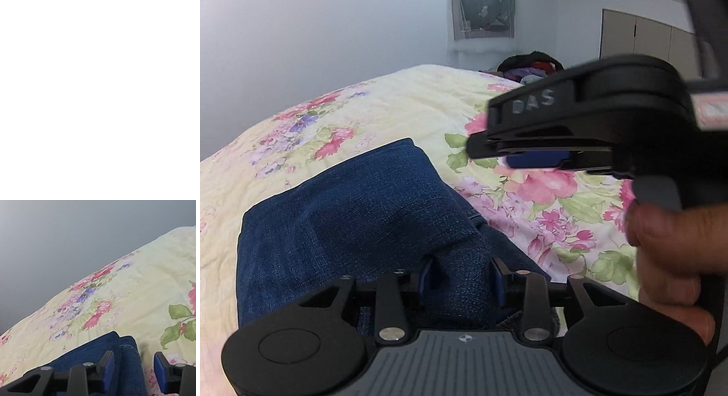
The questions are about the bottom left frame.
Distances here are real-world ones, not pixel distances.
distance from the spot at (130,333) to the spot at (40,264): 1.85 meters
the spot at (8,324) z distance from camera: 2.27 meters
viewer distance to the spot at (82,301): 0.74 meters
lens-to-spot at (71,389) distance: 0.07 meters
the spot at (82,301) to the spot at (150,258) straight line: 0.30 meters
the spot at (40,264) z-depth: 2.02 meters
